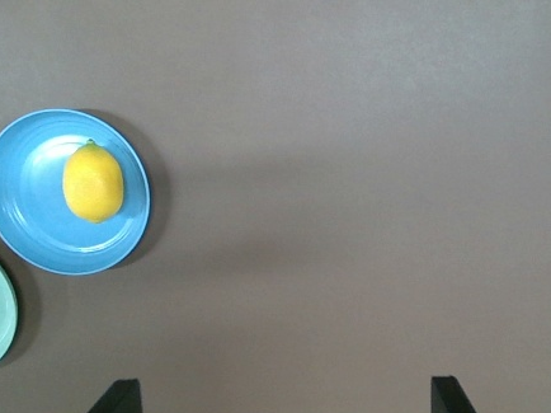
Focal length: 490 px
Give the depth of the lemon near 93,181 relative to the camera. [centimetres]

52.4 centimetres

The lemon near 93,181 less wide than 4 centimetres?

Nope

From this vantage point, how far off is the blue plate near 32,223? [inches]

23.5 inches

